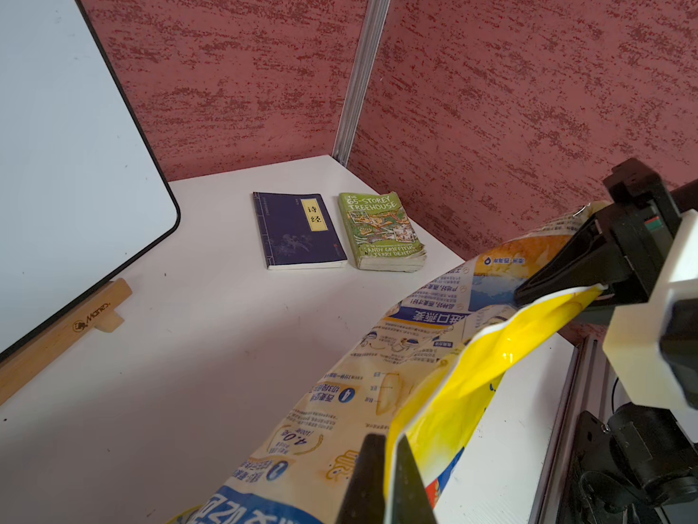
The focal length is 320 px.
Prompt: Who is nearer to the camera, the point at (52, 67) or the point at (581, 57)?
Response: Going with the point at (52, 67).

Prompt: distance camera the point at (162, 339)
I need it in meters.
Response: I'd estimate 0.395 m.

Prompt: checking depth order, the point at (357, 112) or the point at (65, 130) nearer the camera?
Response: I'd say the point at (65, 130).

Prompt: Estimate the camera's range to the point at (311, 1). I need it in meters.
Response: 0.603 m or so.

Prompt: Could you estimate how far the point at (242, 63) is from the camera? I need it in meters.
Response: It's about 0.582 m away.

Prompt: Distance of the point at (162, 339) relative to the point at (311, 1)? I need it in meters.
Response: About 0.587 m apart.

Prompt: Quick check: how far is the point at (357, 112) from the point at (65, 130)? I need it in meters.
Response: 0.619 m

